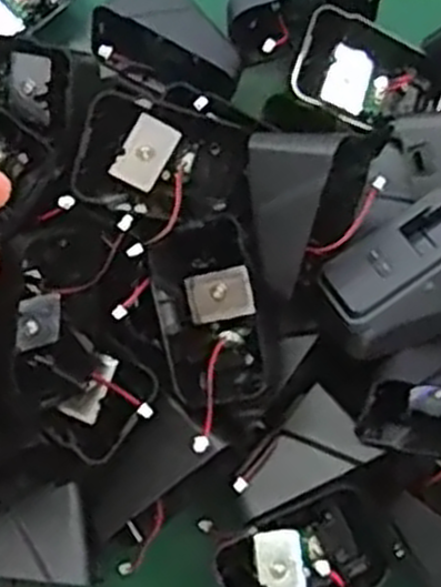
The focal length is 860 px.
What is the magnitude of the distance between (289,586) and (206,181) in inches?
6.60

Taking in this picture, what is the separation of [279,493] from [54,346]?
0.11 m

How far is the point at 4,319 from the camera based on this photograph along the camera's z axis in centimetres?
31.5

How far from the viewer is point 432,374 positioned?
0.32 m

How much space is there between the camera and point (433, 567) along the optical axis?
36.4cm

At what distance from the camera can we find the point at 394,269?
1.047 ft

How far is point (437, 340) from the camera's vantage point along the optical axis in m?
0.33

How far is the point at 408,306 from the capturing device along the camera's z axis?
318 millimetres

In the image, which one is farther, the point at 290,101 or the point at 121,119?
the point at 290,101

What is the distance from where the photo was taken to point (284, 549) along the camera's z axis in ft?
1.22

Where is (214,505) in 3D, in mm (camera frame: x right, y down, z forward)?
(-3, 90, 386)

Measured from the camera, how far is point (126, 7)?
355 millimetres

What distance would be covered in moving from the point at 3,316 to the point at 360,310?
130mm

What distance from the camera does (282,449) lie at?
356mm

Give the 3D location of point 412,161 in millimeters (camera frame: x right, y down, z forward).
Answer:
(77, -53, 347)

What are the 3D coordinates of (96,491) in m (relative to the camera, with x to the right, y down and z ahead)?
(-0.050, 0.078, 0.355)

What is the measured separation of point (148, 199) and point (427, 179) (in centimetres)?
11.2

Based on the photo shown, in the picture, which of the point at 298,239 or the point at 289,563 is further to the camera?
the point at 289,563

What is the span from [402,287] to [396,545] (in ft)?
0.40

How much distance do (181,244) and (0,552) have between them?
0.14 metres
